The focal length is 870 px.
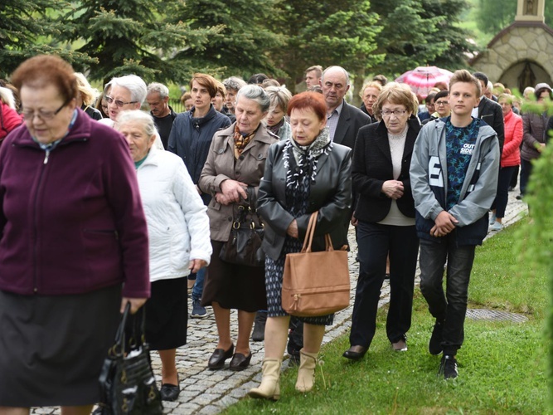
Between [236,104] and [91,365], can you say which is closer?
[91,365]

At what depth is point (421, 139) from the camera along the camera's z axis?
6572mm

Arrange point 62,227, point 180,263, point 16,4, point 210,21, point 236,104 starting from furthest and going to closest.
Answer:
point 210,21 → point 16,4 → point 236,104 → point 180,263 → point 62,227

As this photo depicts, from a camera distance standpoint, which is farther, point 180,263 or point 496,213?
point 496,213

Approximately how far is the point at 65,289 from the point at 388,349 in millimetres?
3780

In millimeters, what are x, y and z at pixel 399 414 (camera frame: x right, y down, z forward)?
(795, 1340, 5622)

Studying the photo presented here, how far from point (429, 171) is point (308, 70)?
4883 mm

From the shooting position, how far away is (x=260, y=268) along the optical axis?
689 cm

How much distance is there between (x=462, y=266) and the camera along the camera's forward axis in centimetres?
644

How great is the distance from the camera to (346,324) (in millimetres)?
8252

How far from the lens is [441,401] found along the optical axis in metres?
5.91

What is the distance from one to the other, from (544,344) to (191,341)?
3.95 metres

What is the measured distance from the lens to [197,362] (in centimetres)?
706

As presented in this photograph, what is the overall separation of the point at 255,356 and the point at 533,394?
2312 mm

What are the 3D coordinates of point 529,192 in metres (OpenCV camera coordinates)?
(0.90, -0.05, 3.09)

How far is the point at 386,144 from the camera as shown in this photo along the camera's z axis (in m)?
7.13

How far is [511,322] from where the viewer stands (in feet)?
27.8

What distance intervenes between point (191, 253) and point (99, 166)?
154 centimetres

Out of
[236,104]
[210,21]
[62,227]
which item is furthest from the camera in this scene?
[210,21]

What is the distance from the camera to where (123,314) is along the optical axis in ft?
13.8

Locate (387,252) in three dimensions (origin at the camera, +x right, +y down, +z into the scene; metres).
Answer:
(0.92, 0.38, 7.21)

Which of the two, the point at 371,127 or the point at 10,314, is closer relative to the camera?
the point at 10,314

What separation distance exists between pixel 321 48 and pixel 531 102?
22417 mm
